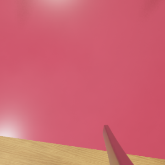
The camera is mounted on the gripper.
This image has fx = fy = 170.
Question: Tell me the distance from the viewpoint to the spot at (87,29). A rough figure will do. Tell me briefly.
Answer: The estimated depth of the spot at (87,29) from the camera is 14 centimetres.

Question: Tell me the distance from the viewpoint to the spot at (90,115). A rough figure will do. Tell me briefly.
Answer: The estimated depth of the spot at (90,115) from the camera is 19 centimetres.

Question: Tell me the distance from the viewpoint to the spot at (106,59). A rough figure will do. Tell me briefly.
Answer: The estimated depth of the spot at (106,59) from the camera is 16 centimetres.

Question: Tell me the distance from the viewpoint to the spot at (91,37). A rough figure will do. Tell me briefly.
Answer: The estimated depth of the spot at (91,37) from the camera is 15 centimetres.

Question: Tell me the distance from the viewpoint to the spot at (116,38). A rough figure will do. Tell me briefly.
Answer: The estimated depth of the spot at (116,38) from the camera is 15 centimetres.

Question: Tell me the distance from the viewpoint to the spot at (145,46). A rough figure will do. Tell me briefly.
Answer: The estimated depth of the spot at (145,46) from the camera is 16 centimetres.

